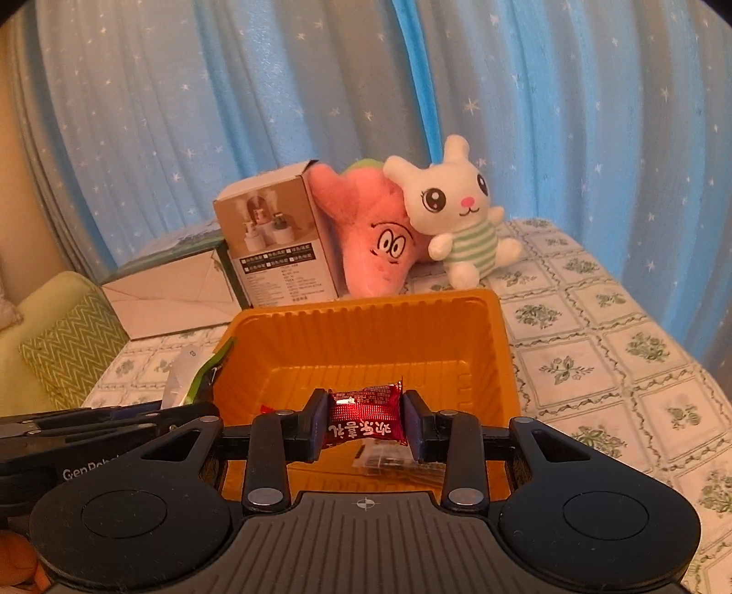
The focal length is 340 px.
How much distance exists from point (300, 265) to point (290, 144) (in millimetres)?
365

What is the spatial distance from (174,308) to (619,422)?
1.950 ft

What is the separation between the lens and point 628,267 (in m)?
0.599

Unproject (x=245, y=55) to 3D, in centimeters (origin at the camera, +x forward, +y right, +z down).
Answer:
(52.9, -24.9, -54.5)

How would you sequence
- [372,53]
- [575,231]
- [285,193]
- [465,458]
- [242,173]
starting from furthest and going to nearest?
[242,173]
[575,231]
[372,53]
[285,193]
[465,458]

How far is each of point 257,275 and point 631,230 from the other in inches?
29.24

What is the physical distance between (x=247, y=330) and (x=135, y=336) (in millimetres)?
338

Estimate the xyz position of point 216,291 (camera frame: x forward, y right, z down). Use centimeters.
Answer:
(46.8, -21.7, -3.6)

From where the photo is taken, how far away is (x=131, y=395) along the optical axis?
40.3 centimetres

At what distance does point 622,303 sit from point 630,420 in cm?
16.8

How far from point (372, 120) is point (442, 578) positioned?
2.008 feet

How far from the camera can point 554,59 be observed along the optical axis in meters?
0.418

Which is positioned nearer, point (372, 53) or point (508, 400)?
point (508, 400)

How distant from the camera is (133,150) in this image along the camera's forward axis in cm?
74.9

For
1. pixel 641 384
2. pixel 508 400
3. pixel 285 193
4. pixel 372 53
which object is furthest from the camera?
pixel 372 53

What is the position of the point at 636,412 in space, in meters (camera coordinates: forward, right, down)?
(0.221, 0.237, 0.085)

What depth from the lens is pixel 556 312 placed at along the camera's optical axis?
35.0 cm

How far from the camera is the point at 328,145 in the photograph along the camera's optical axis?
2.108 feet

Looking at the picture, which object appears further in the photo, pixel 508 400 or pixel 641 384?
pixel 641 384

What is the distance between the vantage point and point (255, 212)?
42.0cm

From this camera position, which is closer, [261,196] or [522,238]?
[261,196]

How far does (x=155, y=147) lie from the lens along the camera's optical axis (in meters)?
0.722

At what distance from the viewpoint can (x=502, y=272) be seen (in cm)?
44.3
